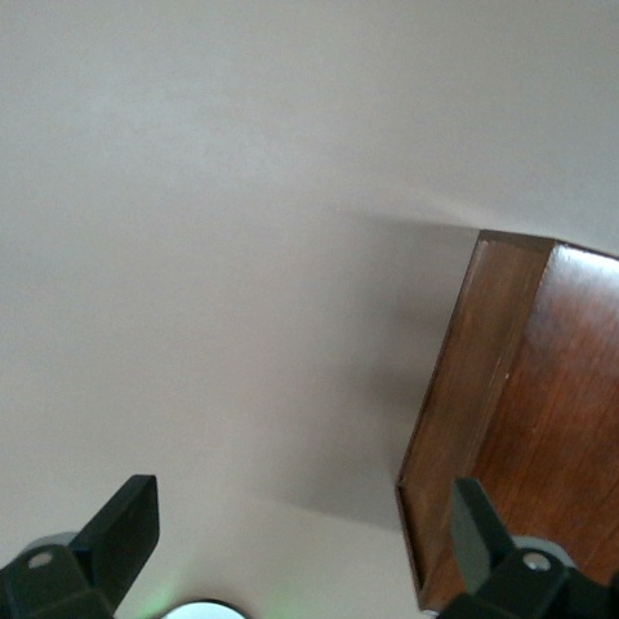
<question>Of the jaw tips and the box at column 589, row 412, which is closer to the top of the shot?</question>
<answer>the box at column 589, row 412</answer>
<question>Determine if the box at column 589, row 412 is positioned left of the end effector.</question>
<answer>no</answer>
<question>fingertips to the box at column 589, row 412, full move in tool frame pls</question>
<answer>right by 8.6 in, down by 1.5 in, forward by 9.5 in</answer>
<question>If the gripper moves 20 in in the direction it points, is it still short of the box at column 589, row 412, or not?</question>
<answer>no</answer>
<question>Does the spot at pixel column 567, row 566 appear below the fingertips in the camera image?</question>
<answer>yes</answer>
